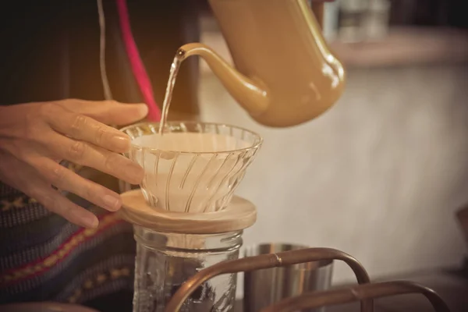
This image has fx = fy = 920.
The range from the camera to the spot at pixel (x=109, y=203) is 75 cm.
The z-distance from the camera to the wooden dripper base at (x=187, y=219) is 74 cm.
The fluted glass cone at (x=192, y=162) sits 74 cm from the camera.
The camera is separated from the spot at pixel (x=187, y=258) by 76 cm.
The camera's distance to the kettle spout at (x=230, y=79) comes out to 83 cm.
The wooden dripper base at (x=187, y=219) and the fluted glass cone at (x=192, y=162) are 5 cm apart.
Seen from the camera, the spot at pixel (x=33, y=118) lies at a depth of 79 cm.
